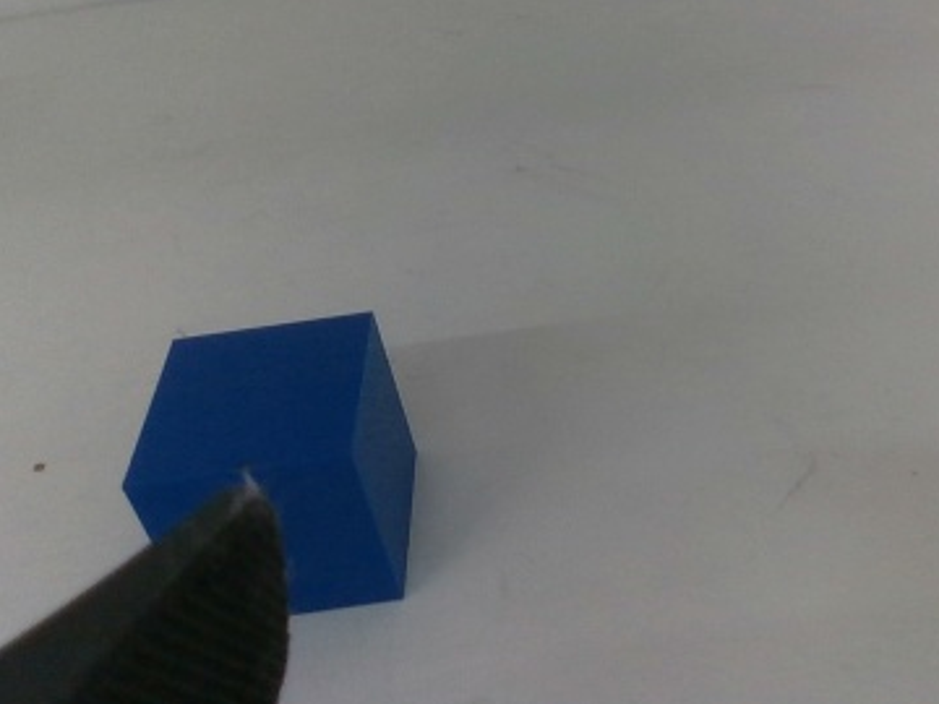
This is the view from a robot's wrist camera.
Work out how far left or right the blue cube is from the claw. Measure in centimetres. Return JSON. Positive means left.
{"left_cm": 6.8}
What depth does the camera see the blue cube at? Measure in centimetres. Return JSON.
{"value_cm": 24.8}
